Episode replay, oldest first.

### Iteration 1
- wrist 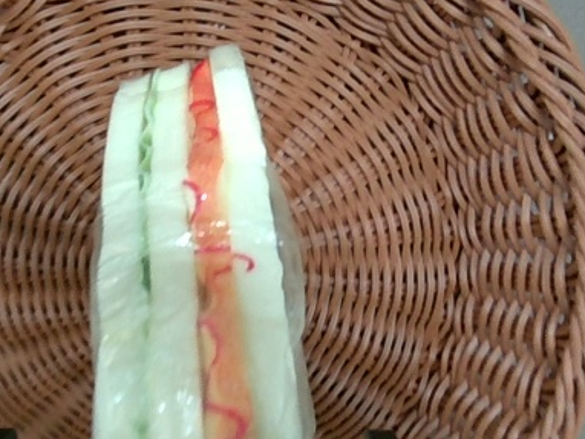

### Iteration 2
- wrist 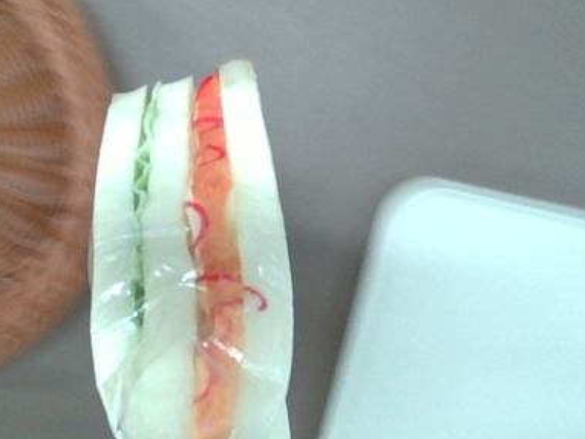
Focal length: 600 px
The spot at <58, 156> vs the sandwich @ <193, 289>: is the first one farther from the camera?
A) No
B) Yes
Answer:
B
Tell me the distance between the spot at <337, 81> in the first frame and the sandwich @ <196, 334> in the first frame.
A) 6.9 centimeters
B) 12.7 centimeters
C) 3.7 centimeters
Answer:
B
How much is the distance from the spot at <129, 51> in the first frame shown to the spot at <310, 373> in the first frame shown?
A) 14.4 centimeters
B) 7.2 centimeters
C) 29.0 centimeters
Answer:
A
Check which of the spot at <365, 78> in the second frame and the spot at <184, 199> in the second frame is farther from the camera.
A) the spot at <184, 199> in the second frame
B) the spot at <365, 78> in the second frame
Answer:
B
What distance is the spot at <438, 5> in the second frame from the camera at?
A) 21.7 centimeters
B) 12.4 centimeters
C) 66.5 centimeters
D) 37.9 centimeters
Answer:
D
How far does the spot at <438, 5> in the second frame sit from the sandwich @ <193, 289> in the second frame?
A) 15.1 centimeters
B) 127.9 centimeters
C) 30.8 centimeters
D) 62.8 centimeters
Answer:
C
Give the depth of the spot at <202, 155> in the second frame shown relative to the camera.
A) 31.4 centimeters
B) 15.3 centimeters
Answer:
B
